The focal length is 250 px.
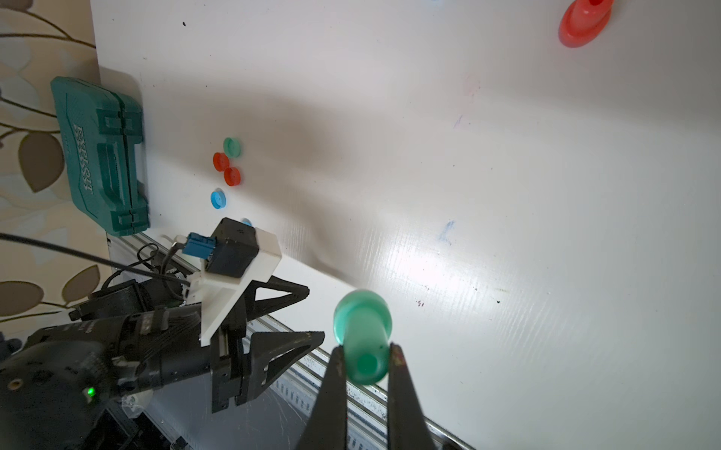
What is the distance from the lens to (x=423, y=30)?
223mm

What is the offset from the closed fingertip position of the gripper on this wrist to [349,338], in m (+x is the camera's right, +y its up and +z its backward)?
(-0.008, 0.006, -0.008)

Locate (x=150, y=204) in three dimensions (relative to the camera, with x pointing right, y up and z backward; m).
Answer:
(-0.412, 0.028, -0.479)

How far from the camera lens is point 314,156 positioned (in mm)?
298

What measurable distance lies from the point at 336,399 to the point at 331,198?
0.243 m

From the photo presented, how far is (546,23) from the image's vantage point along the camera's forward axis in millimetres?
188

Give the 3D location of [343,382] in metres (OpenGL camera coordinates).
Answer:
(-0.007, -0.046, -0.077)

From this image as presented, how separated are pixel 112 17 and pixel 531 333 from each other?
0.725 metres

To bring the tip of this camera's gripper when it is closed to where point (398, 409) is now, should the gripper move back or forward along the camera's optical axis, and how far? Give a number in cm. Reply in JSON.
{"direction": "back", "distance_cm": 2.9}

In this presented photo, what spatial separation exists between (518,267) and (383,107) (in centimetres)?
19.1

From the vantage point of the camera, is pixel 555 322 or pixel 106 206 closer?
pixel 555 322

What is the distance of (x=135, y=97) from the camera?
1.406 feet

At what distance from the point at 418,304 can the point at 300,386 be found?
25.4cm

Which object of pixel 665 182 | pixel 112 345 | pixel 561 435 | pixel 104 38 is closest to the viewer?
pixel 665 182

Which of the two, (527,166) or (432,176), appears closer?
(527,166)

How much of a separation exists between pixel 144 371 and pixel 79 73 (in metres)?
0.614

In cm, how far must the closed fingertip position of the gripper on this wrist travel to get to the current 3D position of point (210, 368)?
19.0

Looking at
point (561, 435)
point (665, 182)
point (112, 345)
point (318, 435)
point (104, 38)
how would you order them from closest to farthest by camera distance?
1. point (318, 435)
2. point (665, 182)
3. point (112, 345)
4. point (561, 435)
5. point (104, 38)

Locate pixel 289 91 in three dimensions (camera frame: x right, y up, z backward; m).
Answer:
(-0.090, 0.141, -0.294)

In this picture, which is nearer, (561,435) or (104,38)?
(561,435)

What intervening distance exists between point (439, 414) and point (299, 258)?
24.8cm

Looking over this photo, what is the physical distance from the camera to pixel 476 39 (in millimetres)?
208

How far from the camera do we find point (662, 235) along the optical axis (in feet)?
0.606

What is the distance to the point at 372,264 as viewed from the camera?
0.969 ft

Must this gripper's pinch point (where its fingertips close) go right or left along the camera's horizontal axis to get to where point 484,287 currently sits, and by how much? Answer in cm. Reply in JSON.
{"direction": "right", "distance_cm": 11.5}

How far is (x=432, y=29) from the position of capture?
0.220m

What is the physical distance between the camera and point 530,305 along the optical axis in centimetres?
23.3
